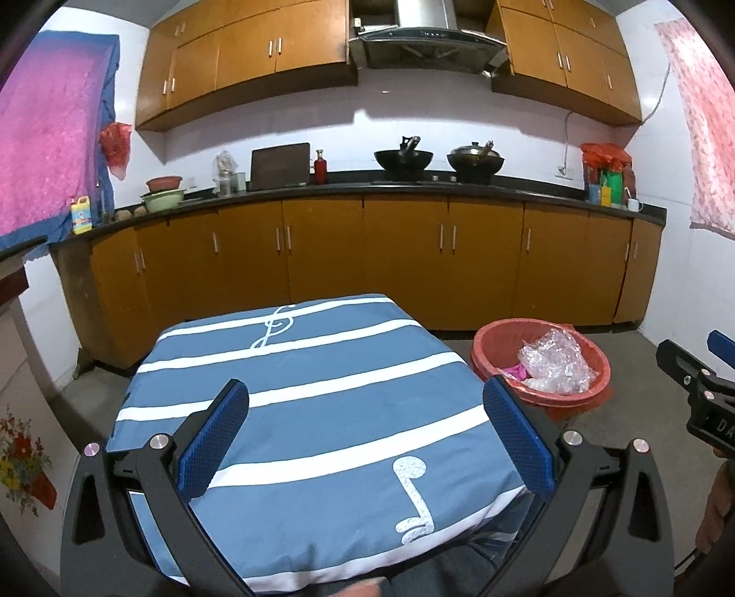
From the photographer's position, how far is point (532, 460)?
64mm

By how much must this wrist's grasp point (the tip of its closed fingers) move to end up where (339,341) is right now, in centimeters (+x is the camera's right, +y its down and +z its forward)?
(-4.9, 4.2, 37.2)

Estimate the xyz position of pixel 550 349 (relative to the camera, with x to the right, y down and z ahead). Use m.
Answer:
(0.378, 0.106, 0.490)

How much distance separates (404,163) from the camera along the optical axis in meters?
1.305

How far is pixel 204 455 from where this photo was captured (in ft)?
0.230

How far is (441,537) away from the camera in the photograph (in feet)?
0.587

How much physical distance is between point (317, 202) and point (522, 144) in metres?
1.409

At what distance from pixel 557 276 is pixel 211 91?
2.252m

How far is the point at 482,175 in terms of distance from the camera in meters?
1.317

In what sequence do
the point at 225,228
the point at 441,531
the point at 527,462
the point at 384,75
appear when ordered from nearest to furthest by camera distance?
the point at 527,462 < the point at 441,531 < the point at 225,228 < the point at 384,75

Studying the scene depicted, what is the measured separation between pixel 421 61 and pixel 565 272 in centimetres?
149.2

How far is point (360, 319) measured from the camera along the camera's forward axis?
1.902 ft

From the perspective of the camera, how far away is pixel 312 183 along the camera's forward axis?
1.676m

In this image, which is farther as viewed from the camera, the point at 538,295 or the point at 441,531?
the point at 538,295

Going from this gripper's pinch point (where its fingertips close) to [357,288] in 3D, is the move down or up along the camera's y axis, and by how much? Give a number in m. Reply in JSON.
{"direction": "up", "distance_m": 0.082}

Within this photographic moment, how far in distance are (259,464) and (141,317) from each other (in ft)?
4.602

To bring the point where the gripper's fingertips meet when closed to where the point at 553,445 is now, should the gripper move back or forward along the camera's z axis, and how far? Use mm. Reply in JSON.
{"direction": "back", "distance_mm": 70}

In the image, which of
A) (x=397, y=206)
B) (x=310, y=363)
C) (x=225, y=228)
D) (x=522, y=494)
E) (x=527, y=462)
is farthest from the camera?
(x=225, y=228)

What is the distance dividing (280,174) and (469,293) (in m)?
1.353

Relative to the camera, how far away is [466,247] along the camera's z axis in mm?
1238

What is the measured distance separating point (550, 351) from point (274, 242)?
122.4cm

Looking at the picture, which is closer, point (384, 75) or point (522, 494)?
point (522, 494)

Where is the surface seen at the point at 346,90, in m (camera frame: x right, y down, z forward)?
(-0.133, -1.346, 1.475)

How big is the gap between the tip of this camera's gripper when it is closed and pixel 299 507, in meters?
0.190

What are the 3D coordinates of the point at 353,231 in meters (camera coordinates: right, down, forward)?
(-0.059, -0.302, 1.260)

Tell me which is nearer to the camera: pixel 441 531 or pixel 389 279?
pixel 441 531

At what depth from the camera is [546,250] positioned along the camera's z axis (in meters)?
1.193
